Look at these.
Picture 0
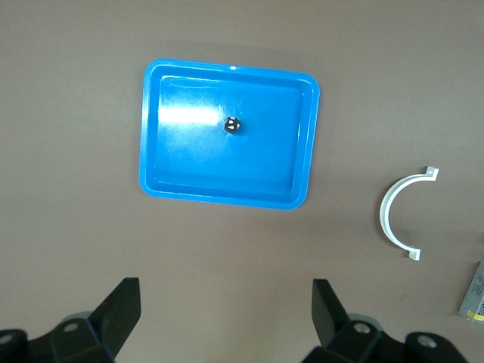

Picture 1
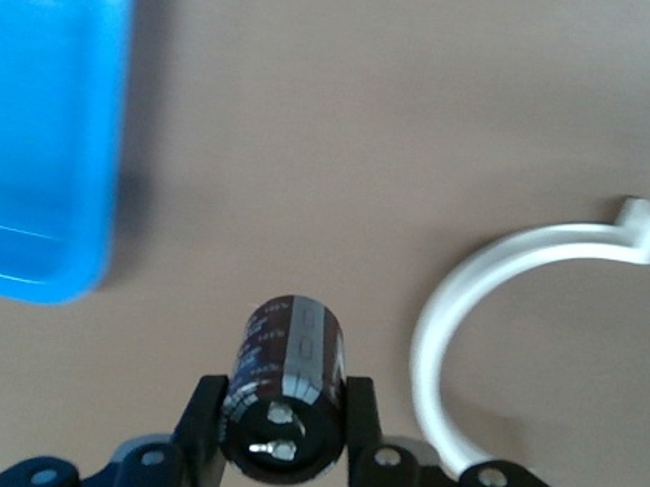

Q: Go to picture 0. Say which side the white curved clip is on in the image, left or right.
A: right
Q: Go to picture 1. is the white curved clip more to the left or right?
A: right
